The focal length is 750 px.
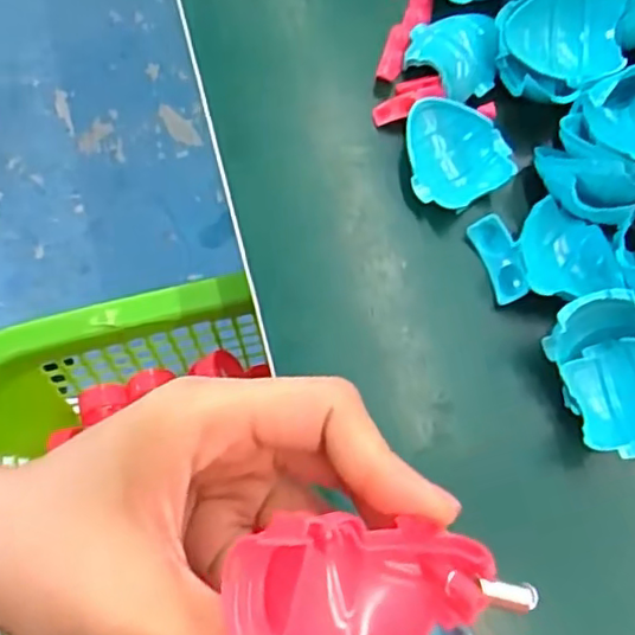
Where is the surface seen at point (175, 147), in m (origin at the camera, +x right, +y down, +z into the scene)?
(-0.218, -0.261, 1.144)

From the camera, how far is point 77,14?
121.5 cm

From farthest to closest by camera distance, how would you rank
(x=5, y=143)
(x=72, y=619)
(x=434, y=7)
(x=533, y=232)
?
(x=5, y=143) > (x=434, y=7) > (x=533, y=232) > (x=72, y=619)

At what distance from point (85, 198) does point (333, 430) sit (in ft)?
3.312

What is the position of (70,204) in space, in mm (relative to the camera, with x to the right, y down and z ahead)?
(-369, -169, 1111)

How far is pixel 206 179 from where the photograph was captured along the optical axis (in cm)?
113.5

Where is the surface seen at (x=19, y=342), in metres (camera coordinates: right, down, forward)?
(-0.132, 0.011, 0.330)

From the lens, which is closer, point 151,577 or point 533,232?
point 151,577

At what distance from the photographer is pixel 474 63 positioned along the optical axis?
0.999 ft

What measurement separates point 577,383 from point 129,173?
974mm

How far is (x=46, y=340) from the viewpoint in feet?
1.086

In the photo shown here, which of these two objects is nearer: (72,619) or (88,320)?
(72,619)

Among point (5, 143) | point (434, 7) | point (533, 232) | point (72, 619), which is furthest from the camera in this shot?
point (5, 143)

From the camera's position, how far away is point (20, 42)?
1208 mm

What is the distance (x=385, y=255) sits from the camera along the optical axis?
28.5 centimetres

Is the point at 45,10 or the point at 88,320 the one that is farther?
the point at 45,10

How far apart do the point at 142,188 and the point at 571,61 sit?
0.920m

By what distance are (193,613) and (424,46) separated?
9.20 inches

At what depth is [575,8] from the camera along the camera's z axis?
289mm

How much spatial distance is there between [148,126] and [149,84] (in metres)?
0.070

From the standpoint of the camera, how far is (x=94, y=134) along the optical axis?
1136 millimetres

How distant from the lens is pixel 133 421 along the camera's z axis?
188 mm

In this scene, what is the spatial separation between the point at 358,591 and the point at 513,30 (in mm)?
218
